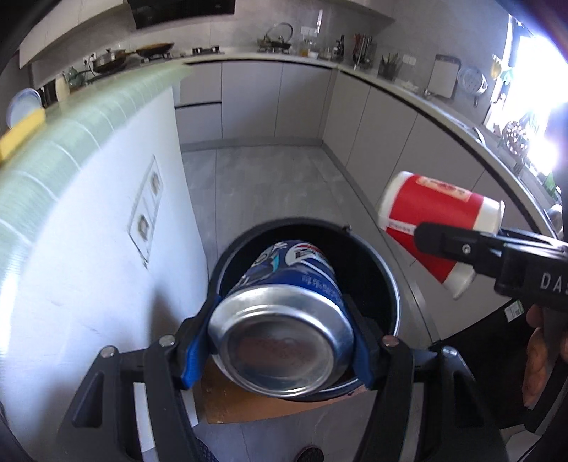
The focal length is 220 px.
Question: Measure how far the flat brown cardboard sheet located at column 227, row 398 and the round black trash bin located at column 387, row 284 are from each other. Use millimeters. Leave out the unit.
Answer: 364

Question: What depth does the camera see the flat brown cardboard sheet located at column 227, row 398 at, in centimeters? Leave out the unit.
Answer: 34.1

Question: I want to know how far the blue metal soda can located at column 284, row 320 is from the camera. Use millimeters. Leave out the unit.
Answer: 75

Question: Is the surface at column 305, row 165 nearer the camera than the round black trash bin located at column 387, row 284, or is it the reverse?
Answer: round black trash bin located at column 387, row 284

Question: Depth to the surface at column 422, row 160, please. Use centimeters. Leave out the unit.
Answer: 78.6

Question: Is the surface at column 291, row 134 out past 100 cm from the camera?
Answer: Yes

